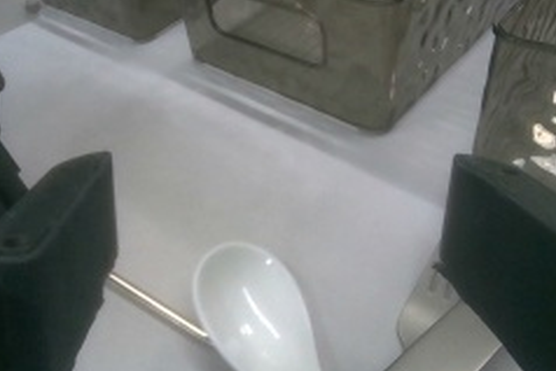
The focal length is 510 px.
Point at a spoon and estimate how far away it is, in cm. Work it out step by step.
Position in the image: (253, 313)
Edge pixels: (231, 362), (310, 323)
Size in pixels = sqrt((310 - 231)^2 + (362 - 323)^2) = 88 px
True size ≈ 3.3 cm
Distance = focal length * true size / size in pixels = 510 * 3.3 / 88 = 19.1 cm
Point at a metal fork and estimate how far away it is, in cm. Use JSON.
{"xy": [442, 360], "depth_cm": 16.4}
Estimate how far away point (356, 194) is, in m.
0.241
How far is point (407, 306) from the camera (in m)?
0.196
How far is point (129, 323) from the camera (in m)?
0.207
